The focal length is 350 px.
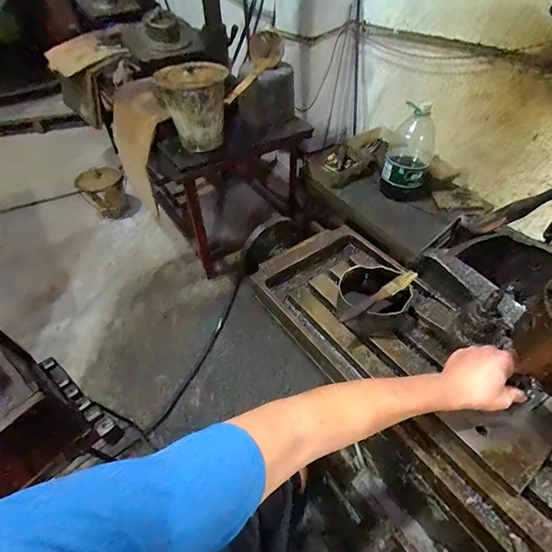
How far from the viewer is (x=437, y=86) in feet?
5.13

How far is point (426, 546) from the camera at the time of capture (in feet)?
1.68

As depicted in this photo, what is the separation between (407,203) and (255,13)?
1523 millimetres

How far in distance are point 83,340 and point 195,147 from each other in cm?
103.4

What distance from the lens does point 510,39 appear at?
123.9 cm

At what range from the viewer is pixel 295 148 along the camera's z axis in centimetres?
168.3

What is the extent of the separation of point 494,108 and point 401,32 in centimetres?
61.1

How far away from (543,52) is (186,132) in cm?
125.9

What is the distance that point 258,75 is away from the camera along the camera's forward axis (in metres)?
1.41

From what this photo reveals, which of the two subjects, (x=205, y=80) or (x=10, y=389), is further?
(x=205, y=80)

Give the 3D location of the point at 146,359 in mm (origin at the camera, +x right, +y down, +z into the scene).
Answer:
(-565, 363, 1530)

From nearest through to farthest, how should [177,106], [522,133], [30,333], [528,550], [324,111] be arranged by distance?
[528,550], [177,106], [522,133], [30,333], [324,111]

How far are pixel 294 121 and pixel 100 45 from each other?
4.298ft

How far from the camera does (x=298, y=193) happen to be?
69.80 inches

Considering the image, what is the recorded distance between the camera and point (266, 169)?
1.88m

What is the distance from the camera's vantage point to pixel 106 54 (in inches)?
83.54

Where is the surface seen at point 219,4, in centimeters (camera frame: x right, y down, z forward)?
(-24.0, -116.3, 150.8)

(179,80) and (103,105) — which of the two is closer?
(179,80)

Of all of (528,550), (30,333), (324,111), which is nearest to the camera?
(528,550)

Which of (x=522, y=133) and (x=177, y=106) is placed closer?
(x=177, y=106)

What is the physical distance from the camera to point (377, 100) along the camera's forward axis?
6.294 ft

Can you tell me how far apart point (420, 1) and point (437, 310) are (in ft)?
5.35

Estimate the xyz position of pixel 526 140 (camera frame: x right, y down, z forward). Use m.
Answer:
(0.976, -0.528, 1.372)
